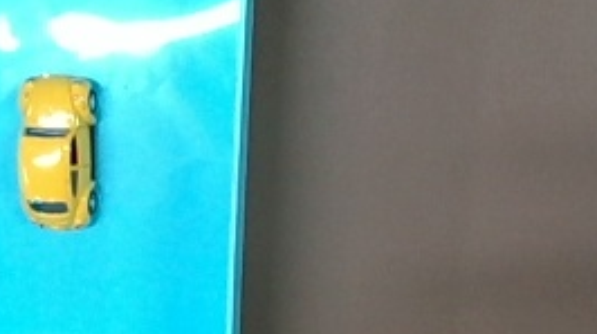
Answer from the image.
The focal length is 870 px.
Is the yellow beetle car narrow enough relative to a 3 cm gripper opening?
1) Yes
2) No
2) No

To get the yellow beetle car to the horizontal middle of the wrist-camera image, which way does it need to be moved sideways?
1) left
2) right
2) right

